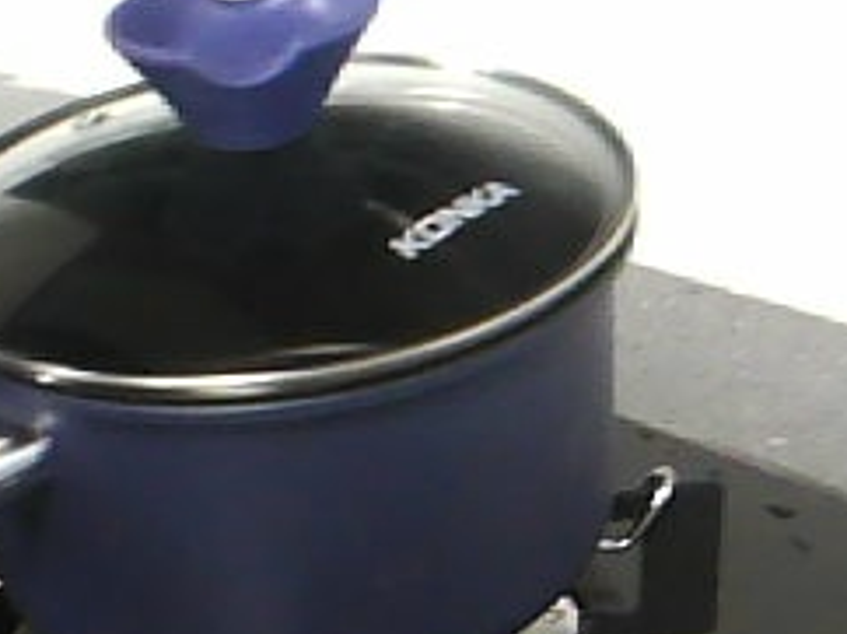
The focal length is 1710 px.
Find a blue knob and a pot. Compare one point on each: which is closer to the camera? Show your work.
Blue knob: pixel (243, 68), depth ≈ 37.7 cm
Pot: pixel (320, 383), depth ≈ 33.0 cm
Comparison: 33.0 < 37.7
Answer: pot
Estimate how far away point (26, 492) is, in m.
0.36
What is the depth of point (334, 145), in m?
0.40
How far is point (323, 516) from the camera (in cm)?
35.0
